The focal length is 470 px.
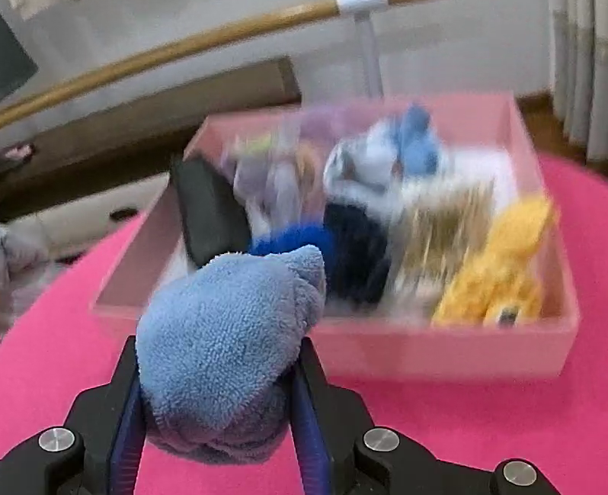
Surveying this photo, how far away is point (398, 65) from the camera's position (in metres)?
1.602

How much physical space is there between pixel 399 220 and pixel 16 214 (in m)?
1.472

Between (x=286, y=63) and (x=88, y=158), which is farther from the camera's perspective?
(x=286, y=63)

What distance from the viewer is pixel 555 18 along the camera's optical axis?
4.470 ft

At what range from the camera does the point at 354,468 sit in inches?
2.96

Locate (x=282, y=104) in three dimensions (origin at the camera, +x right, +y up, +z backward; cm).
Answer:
(-5.2, 38.6, -124.1)

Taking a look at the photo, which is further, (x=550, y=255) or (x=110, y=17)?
(x=110, y=17)

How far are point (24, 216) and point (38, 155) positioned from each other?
0.214 m

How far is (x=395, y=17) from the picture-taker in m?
1.475

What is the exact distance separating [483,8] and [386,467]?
1.788m

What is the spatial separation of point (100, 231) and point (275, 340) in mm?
1498

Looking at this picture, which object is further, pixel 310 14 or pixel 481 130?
pixel 310 14

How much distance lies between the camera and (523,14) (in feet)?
4.904

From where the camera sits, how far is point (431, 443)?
0.227 m

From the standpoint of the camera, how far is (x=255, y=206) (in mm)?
360

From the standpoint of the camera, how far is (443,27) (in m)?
1.515

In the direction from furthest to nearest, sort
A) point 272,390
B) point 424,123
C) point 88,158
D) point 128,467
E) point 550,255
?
point 88,158, point 424,123, point 550,255, point 272,390, point 128,467

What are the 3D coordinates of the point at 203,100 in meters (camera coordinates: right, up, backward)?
(-0.297, 0.448, -1.357)

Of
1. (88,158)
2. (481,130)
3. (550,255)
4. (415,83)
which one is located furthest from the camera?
(415,83)

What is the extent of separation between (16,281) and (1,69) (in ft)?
2.602

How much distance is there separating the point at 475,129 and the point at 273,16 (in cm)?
90.1

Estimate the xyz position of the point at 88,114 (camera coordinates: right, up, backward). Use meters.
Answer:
(-0.764, 0.486, -1.522)

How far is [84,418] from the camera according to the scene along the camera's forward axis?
7.8 centimetres
